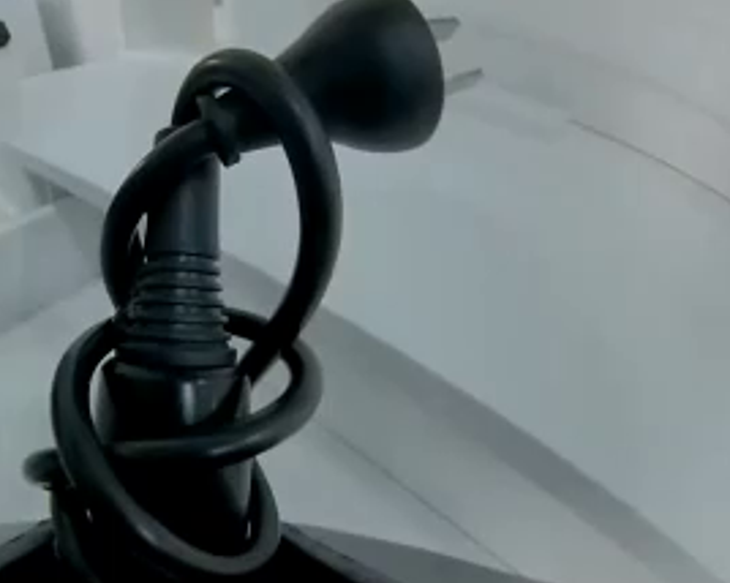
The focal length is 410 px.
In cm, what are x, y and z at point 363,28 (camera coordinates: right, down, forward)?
(0.4, -5.7, 8.9)

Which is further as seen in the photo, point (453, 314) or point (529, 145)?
point (529, 145)

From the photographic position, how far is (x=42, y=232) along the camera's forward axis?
0.252 m

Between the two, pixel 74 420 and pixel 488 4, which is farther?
pixel 488 4

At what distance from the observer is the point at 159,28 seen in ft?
2.138

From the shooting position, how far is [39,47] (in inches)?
33.47

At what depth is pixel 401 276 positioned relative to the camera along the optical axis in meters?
0.177

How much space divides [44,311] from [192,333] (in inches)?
11.20

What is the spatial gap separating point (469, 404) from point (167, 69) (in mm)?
608

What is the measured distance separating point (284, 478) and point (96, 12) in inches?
51.46

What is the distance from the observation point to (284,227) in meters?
0.191

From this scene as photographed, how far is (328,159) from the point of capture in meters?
0.089

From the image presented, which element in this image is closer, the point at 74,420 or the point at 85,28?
the point at 74,420

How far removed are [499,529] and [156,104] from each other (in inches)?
16.89

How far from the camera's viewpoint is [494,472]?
19.9 centimetres

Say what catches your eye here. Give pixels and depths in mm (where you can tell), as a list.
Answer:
- black cord (238, 227)
- plug (374, 64): 91 mm

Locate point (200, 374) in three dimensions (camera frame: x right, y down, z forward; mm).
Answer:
(-34, 18, 81)

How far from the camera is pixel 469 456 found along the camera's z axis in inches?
8.03
